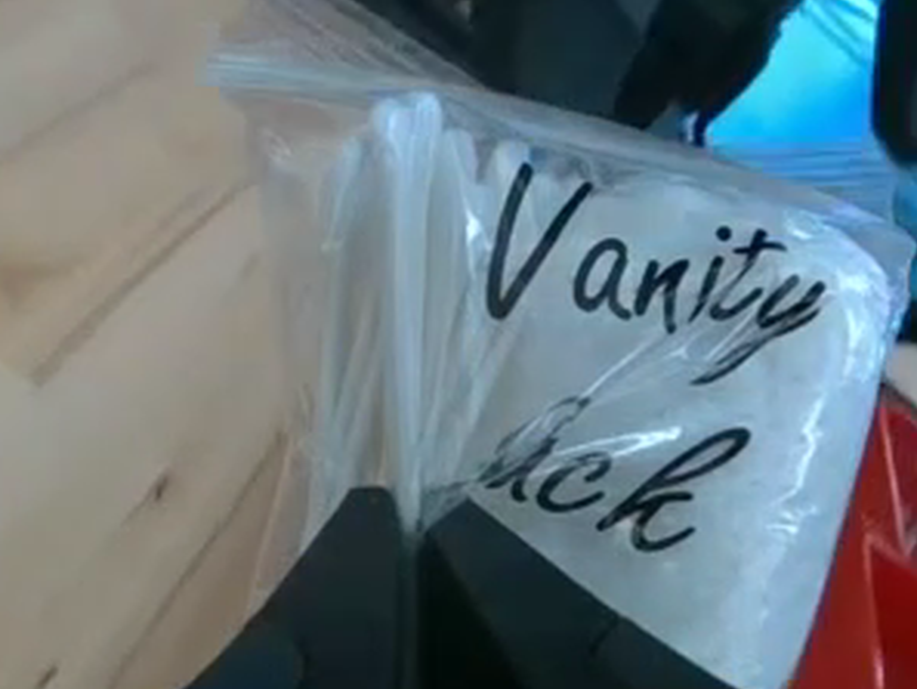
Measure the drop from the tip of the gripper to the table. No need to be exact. approximately 20 centimeters
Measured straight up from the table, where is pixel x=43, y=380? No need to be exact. approximately 0 centimeters
